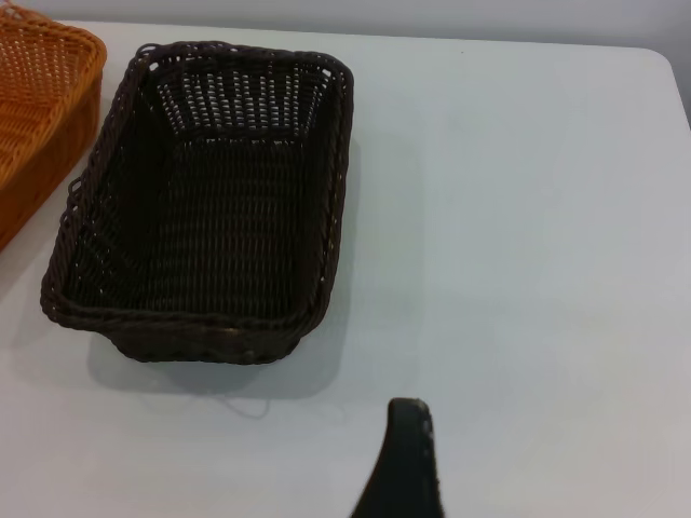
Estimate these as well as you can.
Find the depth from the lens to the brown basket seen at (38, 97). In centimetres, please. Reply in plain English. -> Roughly 64.1 centimetres.
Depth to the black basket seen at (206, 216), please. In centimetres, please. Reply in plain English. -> 57.1 centimetres or so.
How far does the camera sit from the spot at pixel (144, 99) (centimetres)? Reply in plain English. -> Around 55.7 centimetres.
